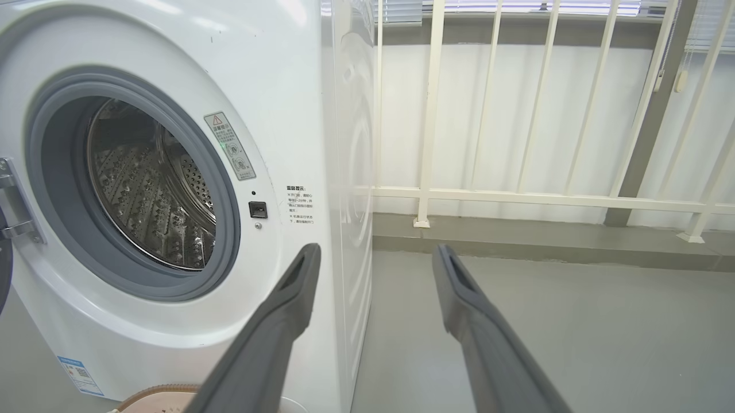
- Is the distance from the camera to point 563,109 smaller than the distance from the camera to point 62,201?
- No.
- quick q: point 390,100 farther from cam than point 450,318?
- Yes.
- Is point 574,67 out past 40 cm from the camera?
- Yes.
- the depth at point 652,113?
- Approx. 104.7 cm.
